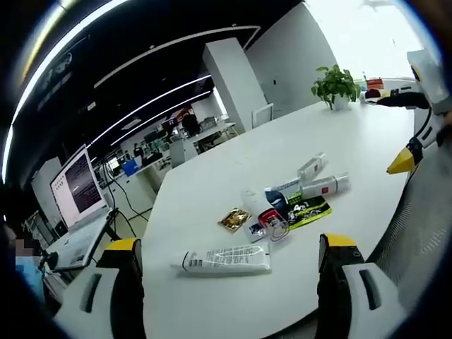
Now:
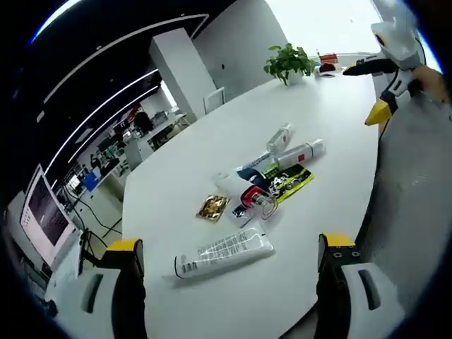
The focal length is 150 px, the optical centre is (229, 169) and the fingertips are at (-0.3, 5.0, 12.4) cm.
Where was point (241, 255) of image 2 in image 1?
[242, 266]
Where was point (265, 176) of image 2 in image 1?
[287, 202]
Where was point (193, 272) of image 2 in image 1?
[198, 269]
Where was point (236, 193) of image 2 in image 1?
[256, 211]
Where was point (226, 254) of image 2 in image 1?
[230, 261]
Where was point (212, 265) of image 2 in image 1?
[214, 268]
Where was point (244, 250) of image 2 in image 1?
[246, 263]
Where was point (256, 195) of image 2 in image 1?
[272, 218]
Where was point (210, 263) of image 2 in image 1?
[214, 265]
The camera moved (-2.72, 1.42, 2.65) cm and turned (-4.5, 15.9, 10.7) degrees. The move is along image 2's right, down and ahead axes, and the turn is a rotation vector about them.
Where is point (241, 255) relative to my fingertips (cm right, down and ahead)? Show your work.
Same point in image 1: (242, 266)
Lens distortion: too large to triangulate
Estimated depth ≈ 18.6 cm
Right of the camera ≈ 1.7 cm
Down from the camera ≈ 12.2 cm
Offset = (right, down, depth) - fingertips = (1.7, 12.2, 18.6) - (-0.3, 5.0, 12.4) = (2.0, 7.2, 6.2) cm
Between the fingers? no
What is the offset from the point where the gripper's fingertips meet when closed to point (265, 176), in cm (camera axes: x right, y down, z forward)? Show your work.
Same point in image 1: (287, 202)
Lens distortion: too large to triangulate
Estimated depth ≈ 30.8 cm
Right of the camera ≈ 7.5 cm
Down from the camera ≈ 1.6 cm
Offset = (right, down, depth) - fingertips = (7.5, 1.6, 30.8) - (-0.3, 5.0, 12.4) = (7.8, -3.4, 18.4) cm
Between the fingers? no
